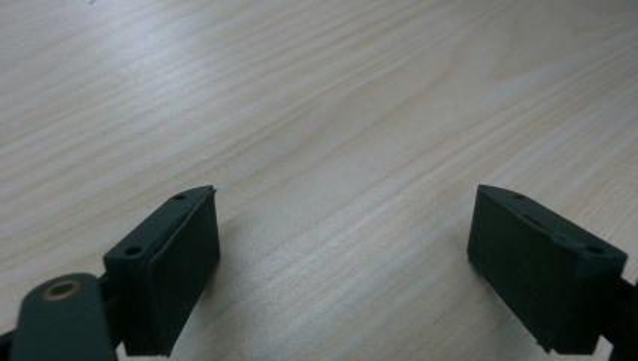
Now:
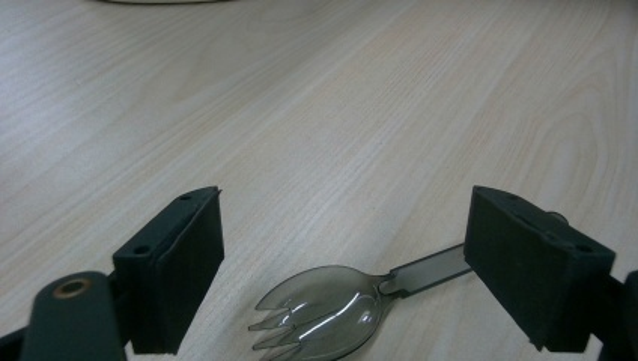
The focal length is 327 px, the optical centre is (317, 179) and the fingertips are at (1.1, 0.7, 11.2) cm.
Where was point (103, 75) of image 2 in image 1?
[401, 28]
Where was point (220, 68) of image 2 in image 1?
[543, 47]
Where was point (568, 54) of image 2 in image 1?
out of view
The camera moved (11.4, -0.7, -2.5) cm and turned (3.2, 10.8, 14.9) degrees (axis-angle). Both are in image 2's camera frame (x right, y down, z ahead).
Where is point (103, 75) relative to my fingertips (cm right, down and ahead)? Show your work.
Same point in image 1: (401, 28)
Lens distortion: small
Corrected for the turn = (401, 28) rotated by (-3.2, -10.8, -14.9) degrees = (300, 44)
Parallax in x = 300 - 103 = 197 px
Pixels from centre = 300 - 317 = -17 px
Depth = (focal length × move right - pixels from centre × move ahead) / parallax = (327 × 11.4 - (-17) × (-2.5)) / 197 = (3727.8 - 42.5) / 197 = 3685.3 / 197 = 18.7 cm
Right of the camera ≈ -12.4 cm
Down from the camera ≈ -6.0 cm
Offset = (right, down, depth) - fingertips = (-12.4, -6.0, 18.7) - (1.1, 0.7, 11.2) = (-13.5, -6.7, 7.5) cm
Would closing now pinch that exact spot? no
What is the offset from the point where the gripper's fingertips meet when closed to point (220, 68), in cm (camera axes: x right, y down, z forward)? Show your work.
Same point in image 1: (543, 47)
Lens distortion: small
Corrected for the turn = (543, 47) rotated by (-3.2, -10.8, -14.9) degrees = (425, 39)
Parallax in x = 425 - 220 = 205 px
Pixels from centre = 425 - 317 = 108 px
Depth = (focal length × move right - pixels from centre × move ahead) / parallax = (327 × 11.4 - 108 × (-2.5)) / 205 = (3727.8 - (-270)) / 205 = 3997.8 / 205 = 19.5 cm
Right of the camera = (x - centre x) × depth / focal length = (220 - 317) × 19.5 / 327 = -5.8 cm
Down from the camera = (y - centre y) × depth / focal length = (68 - 179) × 19.5 / 327 = -6.6 cm
Offset = (right, down, depth) - fingertips = (-5.8, -6.6, 19.5) - (1.1, 0.7, 11.2) = (-6.9, -7.3, 8.3) cm
Would closing now pinch that exact spot? no
